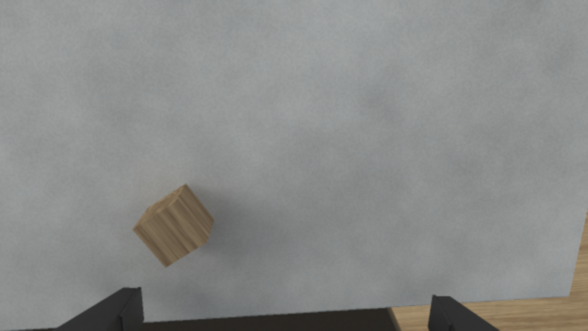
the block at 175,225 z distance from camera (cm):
13
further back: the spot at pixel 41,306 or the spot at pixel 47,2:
spot at pixel 41,306
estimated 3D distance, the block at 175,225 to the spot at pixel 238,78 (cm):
5
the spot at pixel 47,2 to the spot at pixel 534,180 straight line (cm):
18
